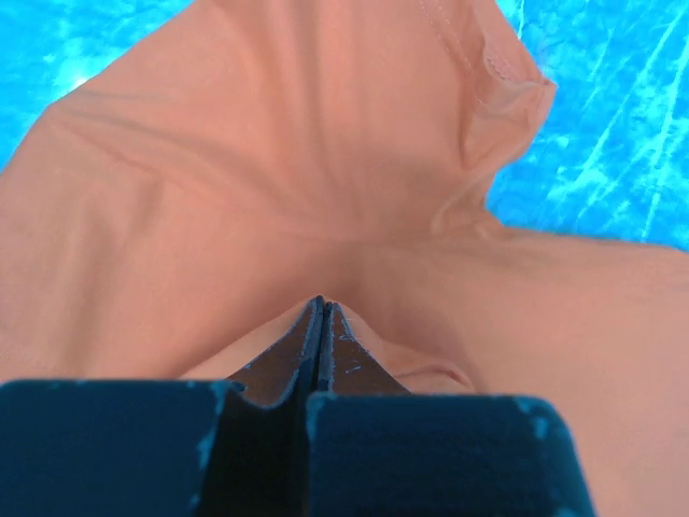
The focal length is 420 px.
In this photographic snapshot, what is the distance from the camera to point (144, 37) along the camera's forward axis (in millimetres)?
172

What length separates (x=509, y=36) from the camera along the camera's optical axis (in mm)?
200

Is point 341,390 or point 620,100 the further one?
point 620,100

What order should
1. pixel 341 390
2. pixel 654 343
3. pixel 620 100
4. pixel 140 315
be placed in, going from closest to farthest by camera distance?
pixel 341 390 → pixel 140 315 → pixel 620 100 → pixel 654 343

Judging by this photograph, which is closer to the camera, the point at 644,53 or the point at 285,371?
the point at 285,371

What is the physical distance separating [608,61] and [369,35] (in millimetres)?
126

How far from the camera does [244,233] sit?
19.7cm

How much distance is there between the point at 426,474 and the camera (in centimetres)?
3.0

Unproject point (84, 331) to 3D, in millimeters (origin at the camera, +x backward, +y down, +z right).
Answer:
(-193, 32, -120)

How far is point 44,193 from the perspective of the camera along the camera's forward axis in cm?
17.8

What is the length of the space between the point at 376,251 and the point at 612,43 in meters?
0.159

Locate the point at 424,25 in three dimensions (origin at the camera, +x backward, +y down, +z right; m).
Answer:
(-0.192, -0.108, 0.038)

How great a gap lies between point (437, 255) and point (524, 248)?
0.163 feet

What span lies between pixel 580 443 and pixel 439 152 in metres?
0.207

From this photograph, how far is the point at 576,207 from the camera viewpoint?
227 millimetres

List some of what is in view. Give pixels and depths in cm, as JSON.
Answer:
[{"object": "orange t-shirt", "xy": [270, 161], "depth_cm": 19.2}]

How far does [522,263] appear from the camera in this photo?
22.8 centimetres

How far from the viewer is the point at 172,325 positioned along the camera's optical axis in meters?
0.201
